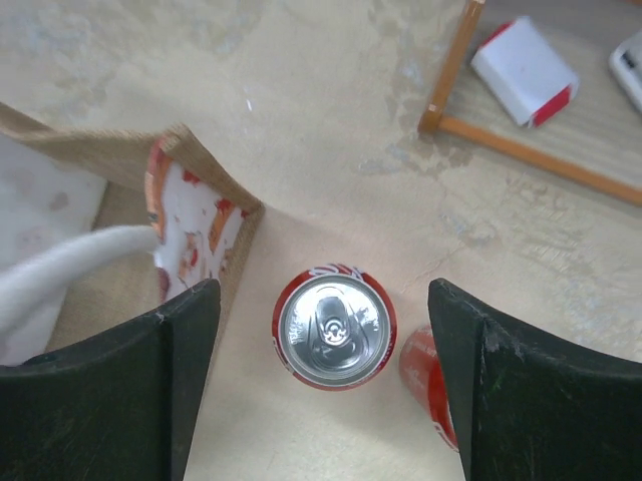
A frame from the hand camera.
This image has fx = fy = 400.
(1) What's the spacing between the jaw tips and the red cola can at (333, 318)?
Solution: About 4.3 cm
